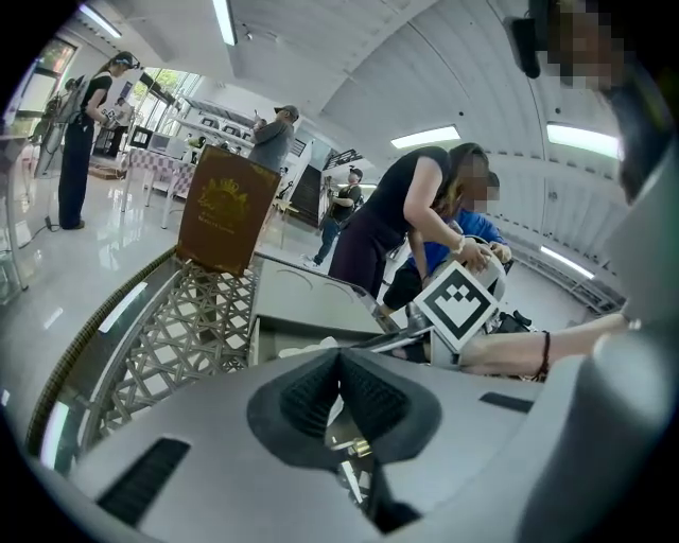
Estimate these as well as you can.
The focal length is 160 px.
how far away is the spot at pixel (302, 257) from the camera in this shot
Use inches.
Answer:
around 109.2 in
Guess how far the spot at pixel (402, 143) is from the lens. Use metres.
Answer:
around 1.940 m
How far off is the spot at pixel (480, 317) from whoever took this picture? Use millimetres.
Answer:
around 116 mm
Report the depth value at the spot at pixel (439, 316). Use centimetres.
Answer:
around 12.9 cm
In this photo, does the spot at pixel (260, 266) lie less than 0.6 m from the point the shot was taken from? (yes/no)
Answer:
yes
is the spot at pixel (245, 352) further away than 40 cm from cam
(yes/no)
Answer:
no
